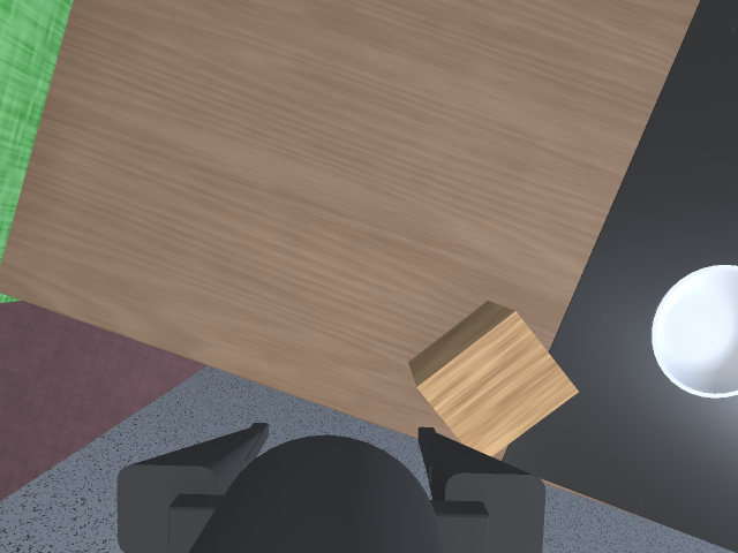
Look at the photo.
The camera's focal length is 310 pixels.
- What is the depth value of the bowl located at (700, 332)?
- Roughly 22.0 centimeters.
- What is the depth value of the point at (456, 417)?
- Roughly 18.5 centimeters.
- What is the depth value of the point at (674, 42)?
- Roughly 21.2 centimeters.
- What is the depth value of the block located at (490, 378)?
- Roughly 18.3 centimeters.
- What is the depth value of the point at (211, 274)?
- Roughly 22.7 centimeters.
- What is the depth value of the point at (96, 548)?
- Roughly 30.7 centimeters.
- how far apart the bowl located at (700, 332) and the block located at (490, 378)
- approx 17.1 centimeters
